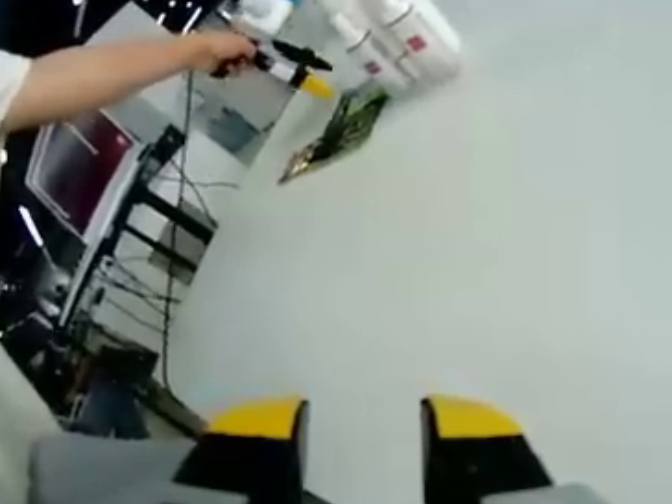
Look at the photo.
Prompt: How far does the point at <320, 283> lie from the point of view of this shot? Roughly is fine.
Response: 32 cm

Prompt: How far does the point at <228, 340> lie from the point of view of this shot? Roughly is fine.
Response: 40 cm

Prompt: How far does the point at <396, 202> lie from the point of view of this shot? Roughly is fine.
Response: 30 cm

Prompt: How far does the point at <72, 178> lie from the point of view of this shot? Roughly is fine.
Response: 71 cm

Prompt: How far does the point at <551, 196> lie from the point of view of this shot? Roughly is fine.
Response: 19 cm

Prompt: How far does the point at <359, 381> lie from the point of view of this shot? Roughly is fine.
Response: 23 cm

